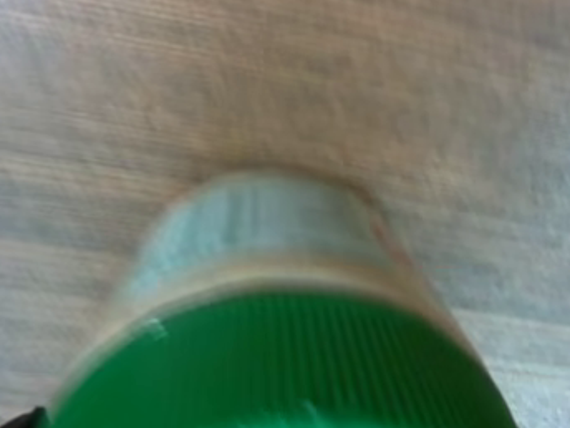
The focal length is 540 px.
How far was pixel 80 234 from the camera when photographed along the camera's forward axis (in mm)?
125

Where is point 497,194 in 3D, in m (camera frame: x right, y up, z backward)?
(0.051, 0.004, -0.126)

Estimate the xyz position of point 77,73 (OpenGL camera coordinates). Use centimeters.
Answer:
(-4.3, 2.9, -11.4)

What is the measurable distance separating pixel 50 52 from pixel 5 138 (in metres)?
0.021

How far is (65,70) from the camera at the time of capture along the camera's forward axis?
0.114 meters

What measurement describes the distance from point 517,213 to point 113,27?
0.099 meters

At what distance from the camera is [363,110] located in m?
0.119

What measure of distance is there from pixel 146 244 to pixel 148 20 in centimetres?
4.8

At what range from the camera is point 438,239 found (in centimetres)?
12.9

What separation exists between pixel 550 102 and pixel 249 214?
72 mm

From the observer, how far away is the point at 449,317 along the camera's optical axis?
13.4cm

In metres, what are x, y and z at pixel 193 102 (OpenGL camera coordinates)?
(-0.019, 0.024, -0.117)

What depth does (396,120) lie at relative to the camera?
0.119 meters

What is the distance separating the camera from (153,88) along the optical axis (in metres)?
0.115

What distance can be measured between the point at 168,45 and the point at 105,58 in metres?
0.013

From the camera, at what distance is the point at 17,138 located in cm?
11.8

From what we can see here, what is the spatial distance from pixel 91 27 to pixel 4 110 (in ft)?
0.085

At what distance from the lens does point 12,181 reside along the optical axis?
0.121 m
